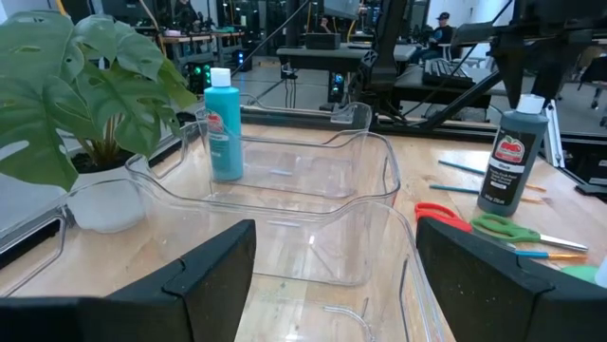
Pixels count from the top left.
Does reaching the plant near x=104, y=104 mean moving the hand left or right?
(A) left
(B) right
A
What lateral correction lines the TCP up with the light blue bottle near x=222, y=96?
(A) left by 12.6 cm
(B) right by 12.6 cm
A
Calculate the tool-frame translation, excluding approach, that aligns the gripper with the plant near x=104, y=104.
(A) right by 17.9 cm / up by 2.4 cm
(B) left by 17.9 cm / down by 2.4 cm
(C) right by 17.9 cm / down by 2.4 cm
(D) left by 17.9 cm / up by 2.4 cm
D
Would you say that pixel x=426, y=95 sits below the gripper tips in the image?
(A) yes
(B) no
B
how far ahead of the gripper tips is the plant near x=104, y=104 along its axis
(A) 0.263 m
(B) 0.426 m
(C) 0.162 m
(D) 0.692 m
C
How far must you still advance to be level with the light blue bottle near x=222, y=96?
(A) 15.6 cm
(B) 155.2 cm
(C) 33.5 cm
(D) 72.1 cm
C
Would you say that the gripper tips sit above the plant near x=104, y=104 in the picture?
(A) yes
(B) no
B
